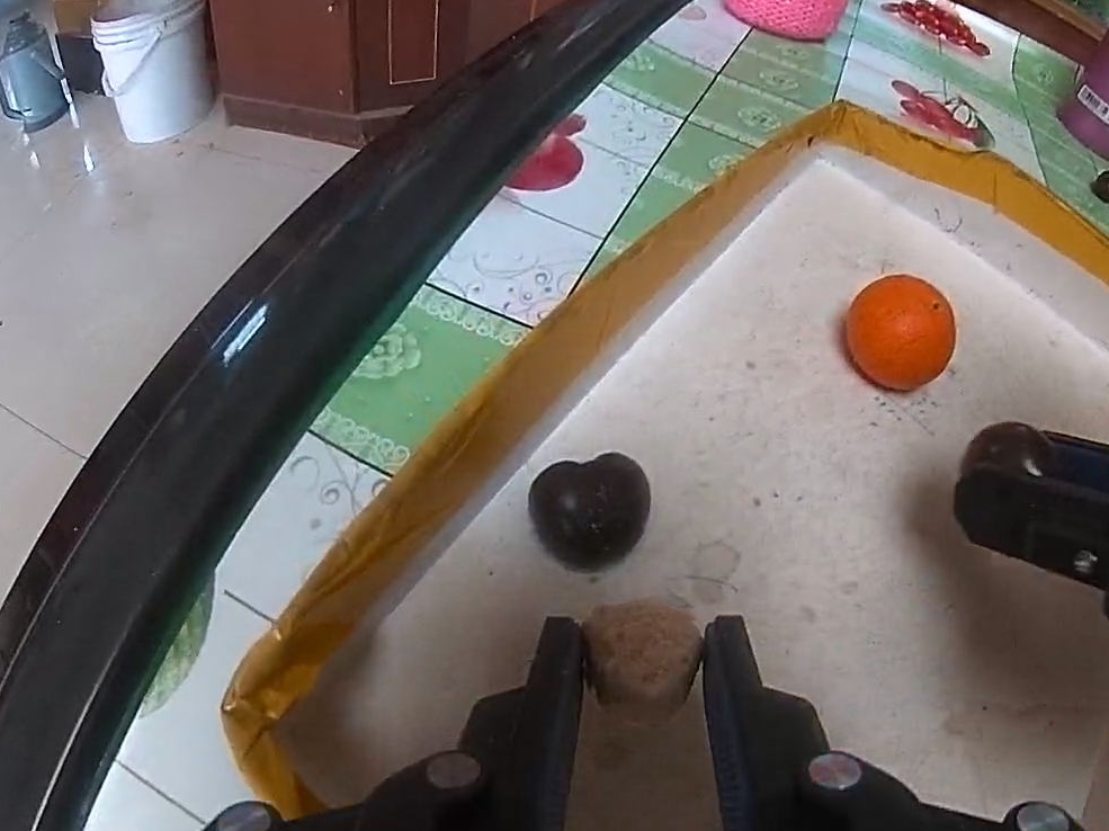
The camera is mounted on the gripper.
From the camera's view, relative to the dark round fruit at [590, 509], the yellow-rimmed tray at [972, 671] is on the right.
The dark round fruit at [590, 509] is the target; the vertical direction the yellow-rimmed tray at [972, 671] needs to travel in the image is up.
